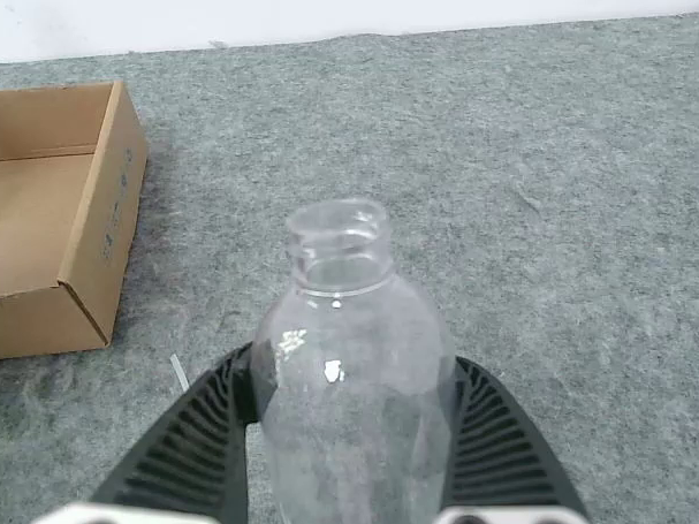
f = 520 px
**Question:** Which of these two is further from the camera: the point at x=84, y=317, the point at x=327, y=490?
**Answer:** The point at x=84, y=317.

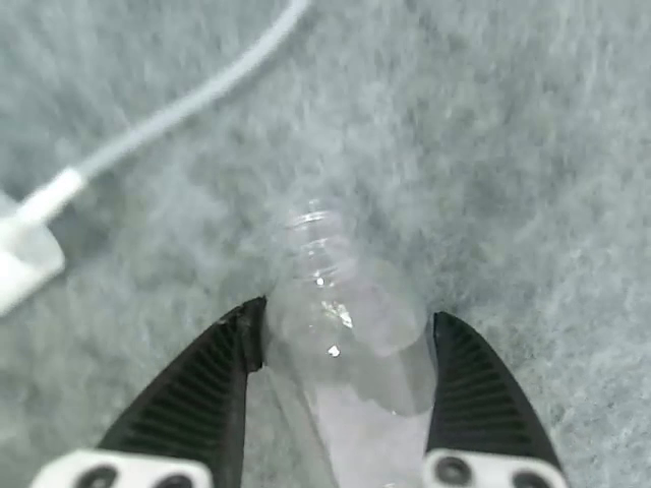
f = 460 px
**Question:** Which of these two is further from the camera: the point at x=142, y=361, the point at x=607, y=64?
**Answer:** The point at x=607, y=64.

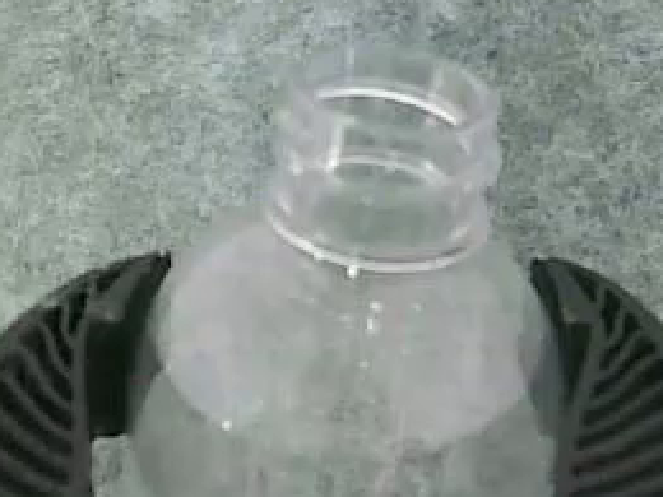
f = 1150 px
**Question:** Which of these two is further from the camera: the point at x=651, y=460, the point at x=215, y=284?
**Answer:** The point at x=215, y=284.

